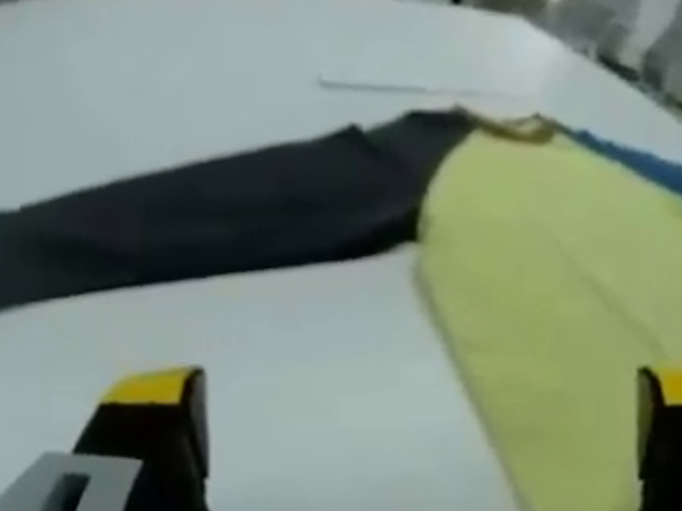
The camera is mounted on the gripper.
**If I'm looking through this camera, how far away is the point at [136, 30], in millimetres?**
Somewhere near 521 mm.

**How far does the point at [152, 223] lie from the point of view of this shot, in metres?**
0.252 m.

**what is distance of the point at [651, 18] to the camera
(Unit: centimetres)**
269.4 cm, roughly.

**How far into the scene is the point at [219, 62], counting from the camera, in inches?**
17.9 in.

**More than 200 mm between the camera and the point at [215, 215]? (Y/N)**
Y

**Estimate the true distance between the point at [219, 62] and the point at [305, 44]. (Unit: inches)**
Looks like 5.7 in.

